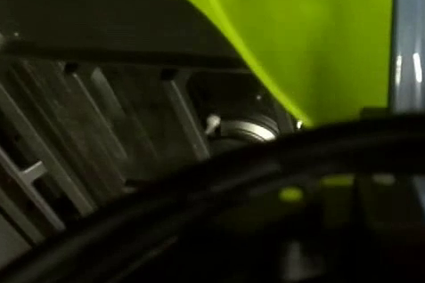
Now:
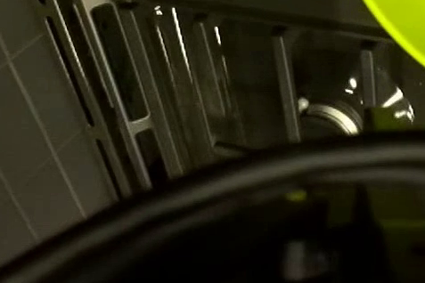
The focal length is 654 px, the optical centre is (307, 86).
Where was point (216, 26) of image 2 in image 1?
[94, 73]
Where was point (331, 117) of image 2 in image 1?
[245, 132]
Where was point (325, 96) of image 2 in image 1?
[237, 111]
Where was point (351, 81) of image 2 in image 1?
[256, 95]
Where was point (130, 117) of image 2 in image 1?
[20, 166]
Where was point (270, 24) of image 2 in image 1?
[156, 68]
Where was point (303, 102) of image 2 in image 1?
[214, 120]
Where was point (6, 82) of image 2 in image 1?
out of view
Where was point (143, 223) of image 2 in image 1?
on the gripper
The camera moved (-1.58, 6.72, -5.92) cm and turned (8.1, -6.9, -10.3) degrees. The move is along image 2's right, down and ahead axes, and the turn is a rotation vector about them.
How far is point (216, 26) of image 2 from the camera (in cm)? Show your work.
In image 1: (94, 73)
Lens distortion: small
Corrected for the turn = (94, 73) rotated by (-8.1, 6.9, 10.3) degrees = (175, 134)
Parallax in y = 134 - 26 = 108 px
Pixels from centre = 134 - 86 = 48 px
Depth = (focal length * move down - pixels from centre * move ahead) / parallax = (654 * 6.72 - 48 * (-5.92)) / 108 = (4394.88 - (-284.16)) / 108 = 4679.04 / 108 = 43.3 cm
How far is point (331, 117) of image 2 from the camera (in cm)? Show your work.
In image 1: (245, 132)
Lens distortion: small
Corrected for the turn = (245, 132) rotated by (-8.1, 6.9, 10.3) degrees = (308, 221)
Parallax in y = 221 - 117 = 104 px
Pixels from centre = 221 - 86 = 135 px
Depth = (focal length * move down - pixels from centre * move ahead) / parallax = (654 * 6.72 - 135 * (-5.92)) / 104 = (4394.88 - (-799.2)) / 104 = 5194.08 / 104 = 49.9 cm
